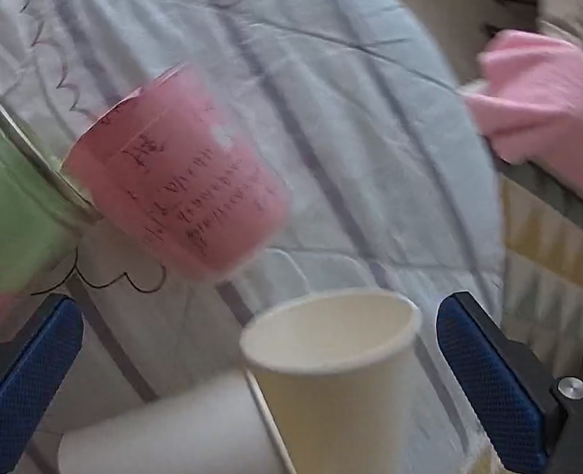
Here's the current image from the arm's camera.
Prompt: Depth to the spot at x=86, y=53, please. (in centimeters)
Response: Around 17.3 centimeters.

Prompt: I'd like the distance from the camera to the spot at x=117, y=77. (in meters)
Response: The spot at x=117, y=77 sits about 0.179 meters away.

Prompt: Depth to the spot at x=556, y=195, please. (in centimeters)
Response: About 74.9 centimeters from the camera.

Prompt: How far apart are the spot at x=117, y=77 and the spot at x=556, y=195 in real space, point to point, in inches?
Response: Roughly 33.0 inches in a straight line.

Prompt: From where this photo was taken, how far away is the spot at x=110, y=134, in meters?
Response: Roughly 0.131 meters from the viewpoint.

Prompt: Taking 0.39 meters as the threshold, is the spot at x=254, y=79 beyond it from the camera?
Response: No

